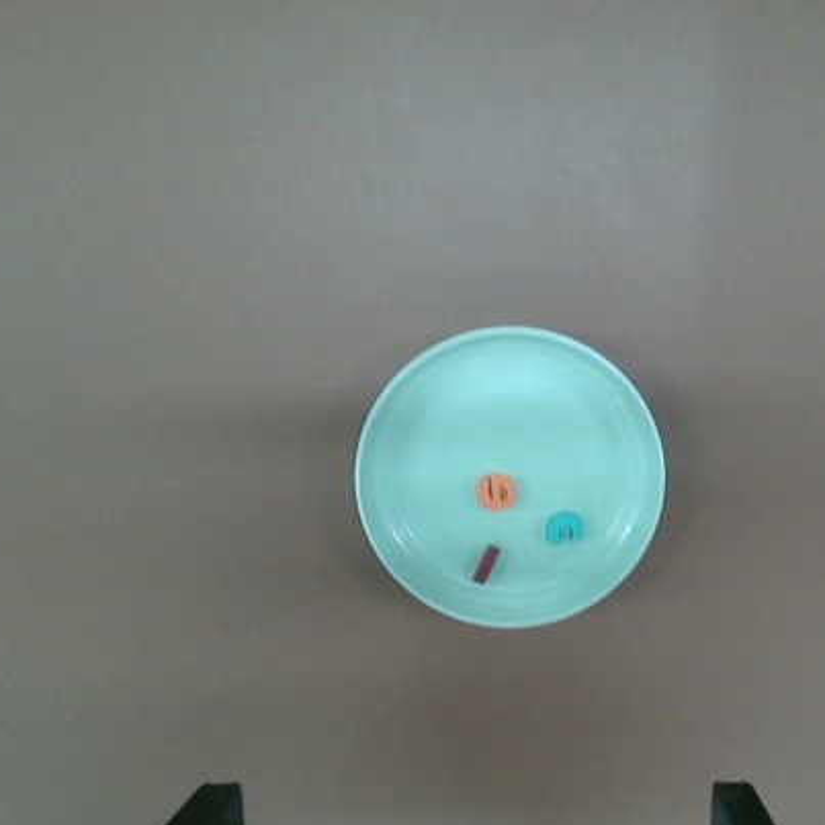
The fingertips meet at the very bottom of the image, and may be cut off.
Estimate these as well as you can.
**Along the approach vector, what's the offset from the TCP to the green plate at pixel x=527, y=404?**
358 millimetres from the fingertips.

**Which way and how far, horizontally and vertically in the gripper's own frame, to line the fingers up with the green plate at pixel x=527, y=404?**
It's 8 millimetres to the right and 93 millimetres up.

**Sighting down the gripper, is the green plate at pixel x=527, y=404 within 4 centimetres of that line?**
nope

